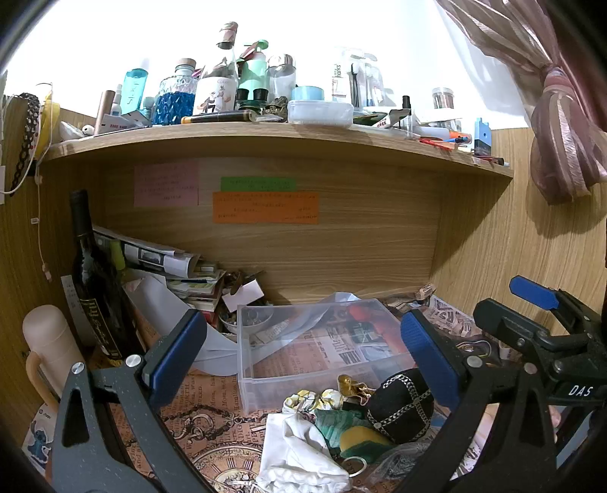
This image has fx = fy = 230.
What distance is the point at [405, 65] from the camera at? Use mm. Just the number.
413
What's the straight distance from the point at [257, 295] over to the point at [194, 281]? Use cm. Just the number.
11.5
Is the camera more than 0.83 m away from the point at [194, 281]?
Nope.
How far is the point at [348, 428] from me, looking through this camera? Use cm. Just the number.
18.1
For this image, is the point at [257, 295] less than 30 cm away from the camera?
Nope.
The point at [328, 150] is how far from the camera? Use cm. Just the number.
30.0
